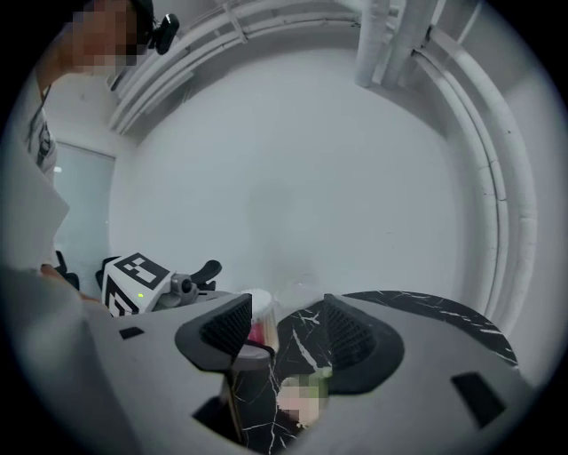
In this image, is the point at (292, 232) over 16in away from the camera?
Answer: yes
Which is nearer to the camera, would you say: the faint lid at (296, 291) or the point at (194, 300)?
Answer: the point at (194, 300)
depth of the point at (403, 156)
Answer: 0.572m
